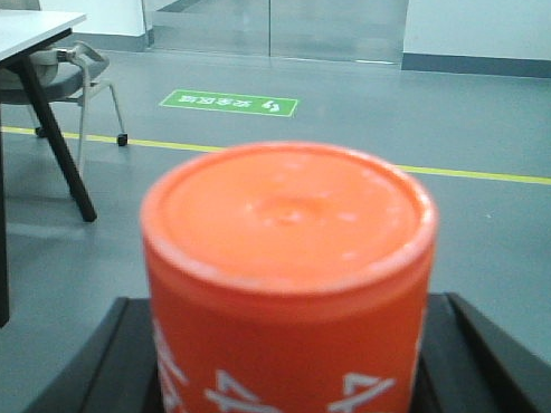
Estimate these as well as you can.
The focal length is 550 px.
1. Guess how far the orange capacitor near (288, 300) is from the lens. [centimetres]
6.9
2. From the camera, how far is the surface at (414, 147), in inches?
103.4
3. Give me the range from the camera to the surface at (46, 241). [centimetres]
196.1
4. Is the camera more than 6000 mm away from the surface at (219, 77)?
No.
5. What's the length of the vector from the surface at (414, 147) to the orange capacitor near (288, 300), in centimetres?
265.9
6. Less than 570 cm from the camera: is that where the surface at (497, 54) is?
Yes.
